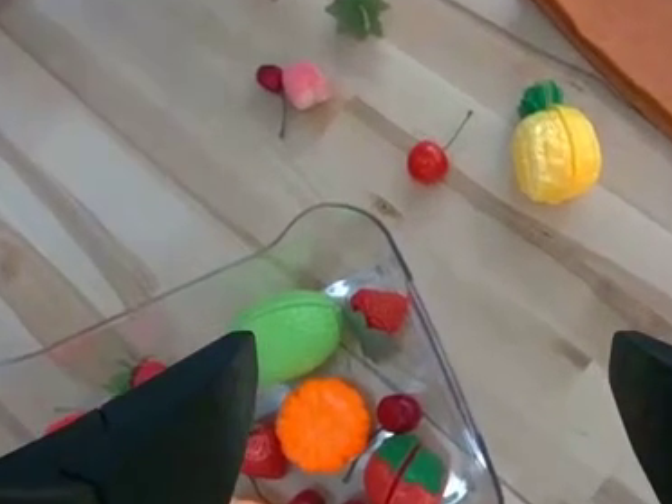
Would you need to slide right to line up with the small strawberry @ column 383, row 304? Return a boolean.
False
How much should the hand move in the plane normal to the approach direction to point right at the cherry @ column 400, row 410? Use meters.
The alignment correction needed for the cherry @ column 400, row 410 in the gripper's frame is 0.009 m left and 0.137 m down.
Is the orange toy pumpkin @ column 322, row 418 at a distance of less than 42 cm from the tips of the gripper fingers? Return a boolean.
True
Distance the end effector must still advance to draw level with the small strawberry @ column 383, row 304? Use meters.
Still 0.214 m.
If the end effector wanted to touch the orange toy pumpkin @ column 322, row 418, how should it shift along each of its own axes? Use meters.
In the end effector's own frame, reaching the orange toy pumpkin @ column 322, row 418 takes a move of 0.051 m left, 0.134 m down and 0.168 m forward.
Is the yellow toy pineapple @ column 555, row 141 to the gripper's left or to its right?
Easy: right.
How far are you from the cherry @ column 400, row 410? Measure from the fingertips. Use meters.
The fingertips are 0.226 m from the cherry @ column 400, row 410.
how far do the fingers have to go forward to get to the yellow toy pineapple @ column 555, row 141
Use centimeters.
23.0 cm forward.
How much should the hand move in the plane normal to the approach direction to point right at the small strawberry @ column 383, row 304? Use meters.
To center the small strawberry @ column 383, row 304 on the tool axis, the gripper moves 0.019 m left and 0.089 m down.
